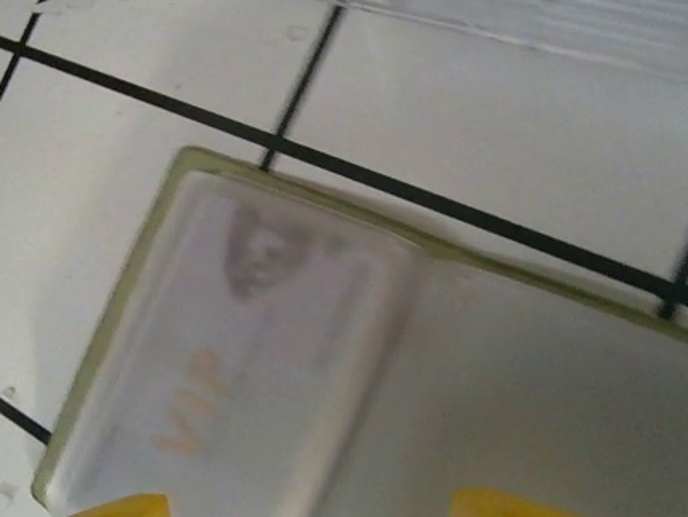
> Of the pale credit card located at 246,382 and the spot at 50,219, which is a longer way from the camera?
The spot at 50,219
> Need depth of the spot at 603,394 from the camera. Round it.
Around 13 centimeters
> Compared with the spot at 295,439, is the spot at 101,199 closer to the camera?
No
> What distance is there between the pale credit card located at 246,382 and the spot at 276,509? Round it.
Around 3 centimeters
